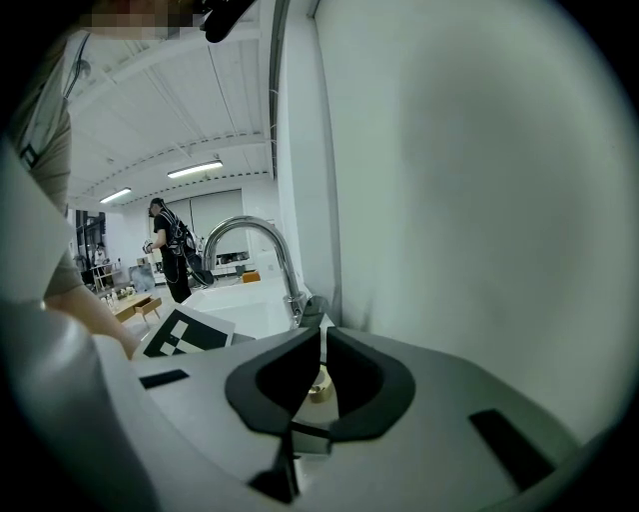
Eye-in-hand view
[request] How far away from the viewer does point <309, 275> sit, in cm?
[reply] 54.8 cm.
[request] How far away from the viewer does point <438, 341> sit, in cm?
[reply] 19.1 cm.
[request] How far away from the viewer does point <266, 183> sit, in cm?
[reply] 426.2 cm.
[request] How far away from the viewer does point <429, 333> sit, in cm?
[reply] 21.0 cm.
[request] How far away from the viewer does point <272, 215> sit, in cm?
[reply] 444.5 cm.
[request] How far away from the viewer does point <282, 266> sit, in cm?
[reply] 25.9 cm.
